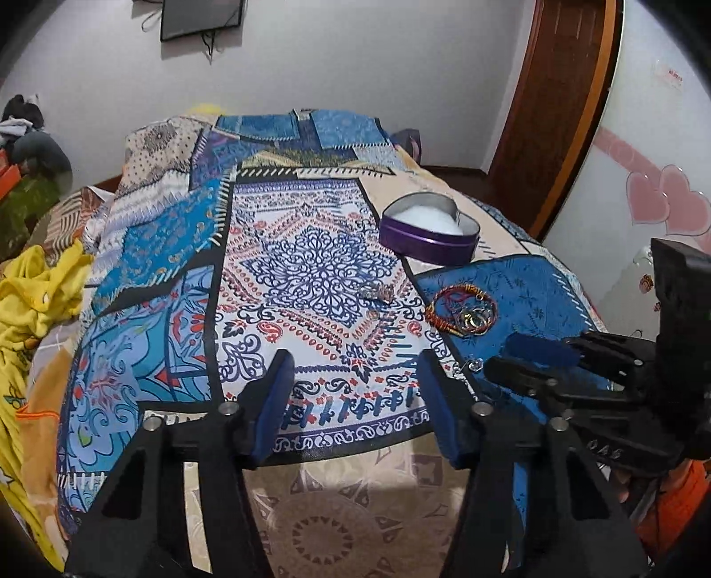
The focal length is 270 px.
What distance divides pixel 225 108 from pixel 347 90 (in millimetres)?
671

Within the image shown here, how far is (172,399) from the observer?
4.76 inches

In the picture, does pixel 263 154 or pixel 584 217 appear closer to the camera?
pixel 263 154

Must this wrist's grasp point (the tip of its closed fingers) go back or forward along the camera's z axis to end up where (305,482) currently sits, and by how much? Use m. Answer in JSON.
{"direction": "back", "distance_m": 0.021}

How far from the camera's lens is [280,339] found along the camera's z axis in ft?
0.51

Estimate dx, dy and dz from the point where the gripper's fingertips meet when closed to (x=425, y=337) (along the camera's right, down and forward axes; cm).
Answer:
(5.3, 0.4, 6.9)

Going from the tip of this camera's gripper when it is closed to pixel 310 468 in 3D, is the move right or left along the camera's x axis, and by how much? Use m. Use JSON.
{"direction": "left", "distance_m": 0.023}

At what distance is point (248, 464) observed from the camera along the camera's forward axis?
0.205 ft

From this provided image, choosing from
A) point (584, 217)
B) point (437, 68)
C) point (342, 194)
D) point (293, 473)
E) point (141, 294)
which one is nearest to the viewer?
point (293, 473)

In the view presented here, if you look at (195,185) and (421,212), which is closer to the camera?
(421,212)

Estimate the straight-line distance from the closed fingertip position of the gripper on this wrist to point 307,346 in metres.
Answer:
0.04

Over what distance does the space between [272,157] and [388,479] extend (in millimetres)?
409

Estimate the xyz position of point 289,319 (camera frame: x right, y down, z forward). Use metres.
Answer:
(-0.044, 0.022, 0.175)

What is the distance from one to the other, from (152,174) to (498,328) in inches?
25.96

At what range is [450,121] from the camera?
1.60 meters

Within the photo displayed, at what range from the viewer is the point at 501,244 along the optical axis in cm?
29.5

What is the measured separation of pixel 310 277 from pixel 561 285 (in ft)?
0.92

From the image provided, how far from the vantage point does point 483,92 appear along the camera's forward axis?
146.5 cm

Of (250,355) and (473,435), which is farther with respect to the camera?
(250,355)

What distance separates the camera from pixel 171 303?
0.16m

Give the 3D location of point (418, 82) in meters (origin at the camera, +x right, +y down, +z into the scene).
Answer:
(0.382, -1.256, 1.310)

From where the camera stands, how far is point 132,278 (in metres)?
0.23

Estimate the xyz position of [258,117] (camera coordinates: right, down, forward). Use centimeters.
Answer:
(-31.5, -54.6, 72.0)

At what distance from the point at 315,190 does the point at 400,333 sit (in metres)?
0.23

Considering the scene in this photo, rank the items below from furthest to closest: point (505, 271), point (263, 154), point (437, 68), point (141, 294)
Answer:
1. point (437, 68)
2. point (263, 154)
3. point (505, 271)
4. point (141, 294)

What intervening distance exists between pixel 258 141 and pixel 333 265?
0.60 metres

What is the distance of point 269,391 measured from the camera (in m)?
0.09
